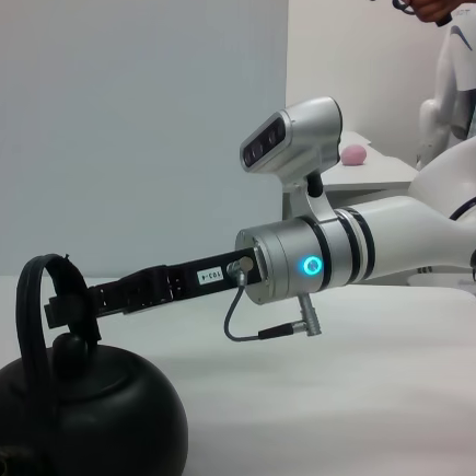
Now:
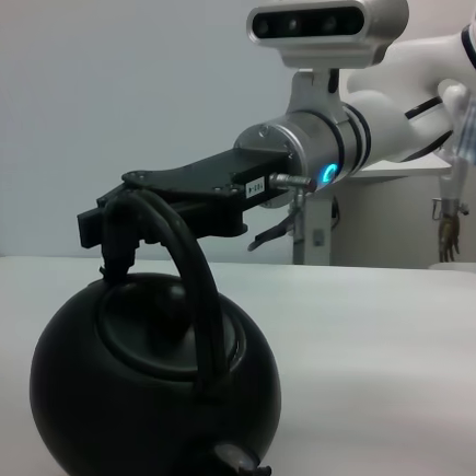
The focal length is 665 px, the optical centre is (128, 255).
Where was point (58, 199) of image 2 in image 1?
[43, 218]
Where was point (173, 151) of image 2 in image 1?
[159, 170]
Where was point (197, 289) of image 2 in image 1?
moved
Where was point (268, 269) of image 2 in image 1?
hidden
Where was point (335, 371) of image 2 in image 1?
[327, 395]
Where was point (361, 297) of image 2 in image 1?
[349, 316]
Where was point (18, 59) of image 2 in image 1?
[1, 78]
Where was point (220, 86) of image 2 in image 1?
[205, 106]
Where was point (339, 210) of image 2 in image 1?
hidden
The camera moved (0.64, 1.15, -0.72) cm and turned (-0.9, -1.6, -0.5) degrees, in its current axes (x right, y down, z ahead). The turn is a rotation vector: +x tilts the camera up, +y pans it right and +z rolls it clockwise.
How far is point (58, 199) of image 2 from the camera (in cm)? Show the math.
Match in image 1: (43, 218)
Lens distortion: small
Without the rotation = (43, 218) rotated by (0.9, 1.6, 0.5) degrees = (62, 207)
Shift in y = 207 - 199 = 8 px, too small to triangulate
Estimated depth ≈ 86.7 cm
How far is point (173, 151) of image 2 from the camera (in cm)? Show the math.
Match in image 1: (159, 170)
Lens distortion: small
Without the rotation = (159, 170) rotated by (0.9, 1.6, 0.5) degrees = (179, 160)
Shift in y = 160 - 151 = 9 px, too small to triangulate
Estimated depth ≈ 81.3 cm
